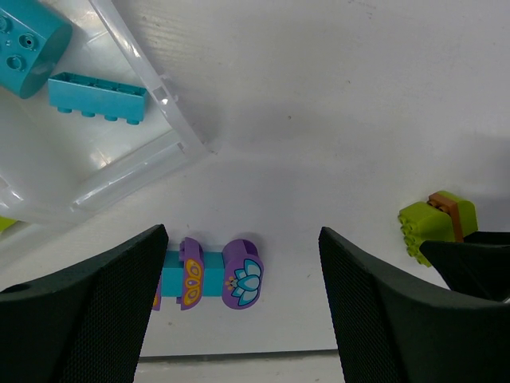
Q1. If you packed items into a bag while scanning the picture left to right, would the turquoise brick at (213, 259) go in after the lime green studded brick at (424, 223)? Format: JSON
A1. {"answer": "no"}

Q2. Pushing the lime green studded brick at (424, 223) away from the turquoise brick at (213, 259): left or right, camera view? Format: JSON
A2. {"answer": "right"}

